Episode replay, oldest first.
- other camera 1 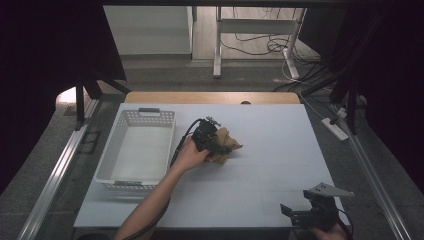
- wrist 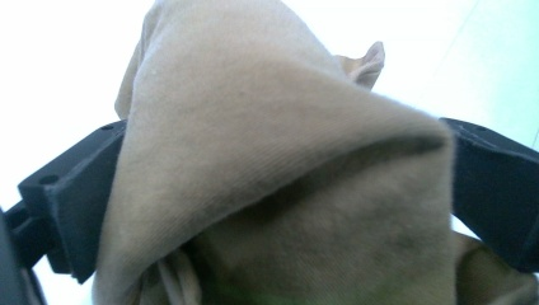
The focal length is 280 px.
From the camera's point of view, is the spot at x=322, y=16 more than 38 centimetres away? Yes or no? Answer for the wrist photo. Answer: no
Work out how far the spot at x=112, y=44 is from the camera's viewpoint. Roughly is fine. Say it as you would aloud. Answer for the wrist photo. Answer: sixteen centimetres
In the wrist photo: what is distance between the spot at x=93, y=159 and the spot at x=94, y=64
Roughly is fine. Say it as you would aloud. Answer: twelve centimetres
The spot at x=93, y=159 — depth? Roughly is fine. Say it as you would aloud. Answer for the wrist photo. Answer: six centimetres
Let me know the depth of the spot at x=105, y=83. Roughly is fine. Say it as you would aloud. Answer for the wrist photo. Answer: fifteen centimetres
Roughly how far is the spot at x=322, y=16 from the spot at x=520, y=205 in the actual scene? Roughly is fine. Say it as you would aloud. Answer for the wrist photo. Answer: eighteen centimetres
